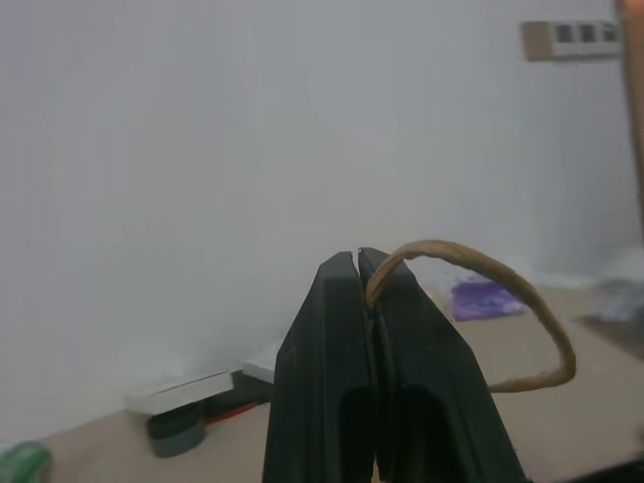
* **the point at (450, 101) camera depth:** 80.6 centimetres
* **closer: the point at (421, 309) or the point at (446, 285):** the point at (421, 309)
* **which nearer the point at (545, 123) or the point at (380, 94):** the point at (380, 94)
